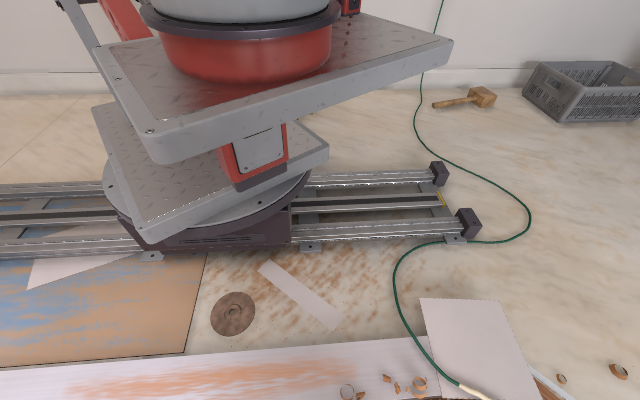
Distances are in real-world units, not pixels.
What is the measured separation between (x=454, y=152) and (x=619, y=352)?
71.7 cm

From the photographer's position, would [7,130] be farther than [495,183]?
Yes

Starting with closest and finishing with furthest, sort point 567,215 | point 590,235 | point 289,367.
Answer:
point 289,367 < point 590,235 < point 567,215

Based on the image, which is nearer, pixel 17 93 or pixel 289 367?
pixel 289 367

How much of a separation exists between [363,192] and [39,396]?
852 millimetres

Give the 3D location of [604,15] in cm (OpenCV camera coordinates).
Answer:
(136.3, -88.4, 126.7)

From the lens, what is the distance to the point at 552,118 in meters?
1.248

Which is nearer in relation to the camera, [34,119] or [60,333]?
[60,333]

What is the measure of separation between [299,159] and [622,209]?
107.7cm

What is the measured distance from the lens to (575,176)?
3.175ft

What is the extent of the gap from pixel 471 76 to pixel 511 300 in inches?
48.88

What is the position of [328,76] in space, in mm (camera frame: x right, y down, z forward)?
(8, -110, 235)

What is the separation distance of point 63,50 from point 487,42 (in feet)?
6.543

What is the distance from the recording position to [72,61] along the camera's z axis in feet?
4.023

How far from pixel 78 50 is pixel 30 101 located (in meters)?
0.359

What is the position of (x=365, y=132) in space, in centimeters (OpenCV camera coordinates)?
(19.6, -29.1, 113.8)

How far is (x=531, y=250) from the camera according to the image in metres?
0.743

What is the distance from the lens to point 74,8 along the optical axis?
1.503 ft

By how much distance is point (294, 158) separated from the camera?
0.555 m

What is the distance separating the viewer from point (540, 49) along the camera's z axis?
4.454ft

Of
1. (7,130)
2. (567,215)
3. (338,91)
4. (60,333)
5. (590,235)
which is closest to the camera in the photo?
(338,91)

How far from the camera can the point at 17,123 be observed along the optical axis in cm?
112.8

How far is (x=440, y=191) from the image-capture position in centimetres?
89.9
